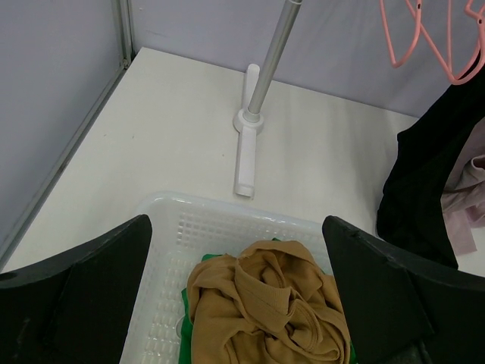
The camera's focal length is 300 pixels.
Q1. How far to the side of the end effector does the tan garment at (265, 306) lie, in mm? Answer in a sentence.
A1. The off-center distance of the tan garment at (265, 306) from the gripper centerline is 23 millimeters right.

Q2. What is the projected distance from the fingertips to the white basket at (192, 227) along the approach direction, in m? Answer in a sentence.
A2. The white basket at (192, 227) lies ahead of the gripper tips, along the gripper axis, by 0.132 meters.

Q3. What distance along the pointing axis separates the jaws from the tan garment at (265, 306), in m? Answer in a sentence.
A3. Moving straight along its axis, the tool tip reaches the level of the tan garment at (265, 306) after 0.013 meters.

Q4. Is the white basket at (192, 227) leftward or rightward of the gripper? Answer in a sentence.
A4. Compared with the jaws, the white basket at (192, 227) is off to the left.

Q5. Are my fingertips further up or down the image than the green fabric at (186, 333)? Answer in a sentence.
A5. In the image, the fingertips appear further up.

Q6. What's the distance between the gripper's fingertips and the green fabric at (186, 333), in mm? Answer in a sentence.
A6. Measured from the fingertips, the green fabric at (186, 333) is 262 millimeters away.

